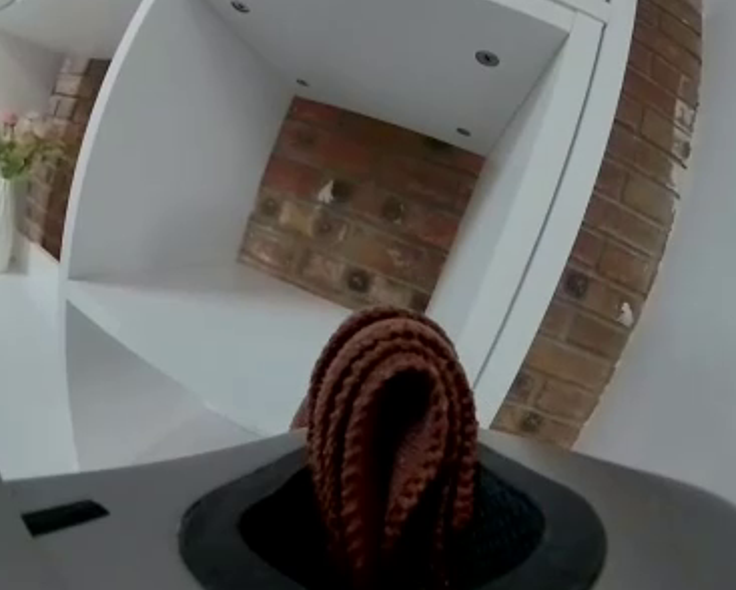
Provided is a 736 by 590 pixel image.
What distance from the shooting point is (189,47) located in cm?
17.6

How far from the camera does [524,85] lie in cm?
15.2

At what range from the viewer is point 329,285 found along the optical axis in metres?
0.463

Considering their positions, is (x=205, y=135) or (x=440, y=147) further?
(x=440, y=147)

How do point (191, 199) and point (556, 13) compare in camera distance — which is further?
point (191, 199)

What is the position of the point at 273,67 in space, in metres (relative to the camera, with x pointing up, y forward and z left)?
(0.236, 0.266, 0.104)

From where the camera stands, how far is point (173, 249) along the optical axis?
0.888 feet

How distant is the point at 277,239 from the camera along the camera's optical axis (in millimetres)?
467

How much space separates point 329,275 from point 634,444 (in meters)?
0.511

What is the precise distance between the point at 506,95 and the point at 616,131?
0.356 m

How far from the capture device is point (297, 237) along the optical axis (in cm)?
46.0

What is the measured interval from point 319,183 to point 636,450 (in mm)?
599

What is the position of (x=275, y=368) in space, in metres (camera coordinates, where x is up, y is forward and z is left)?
(-0.050, 0.201, 0.062)

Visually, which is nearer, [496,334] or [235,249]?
[496,334]

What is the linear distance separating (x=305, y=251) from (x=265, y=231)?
76 millimetres

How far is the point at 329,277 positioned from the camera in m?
0.461

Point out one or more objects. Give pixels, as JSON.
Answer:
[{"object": "folded rust-brown knitted cloth", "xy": [388, 424]}]

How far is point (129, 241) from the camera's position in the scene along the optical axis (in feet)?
0.710
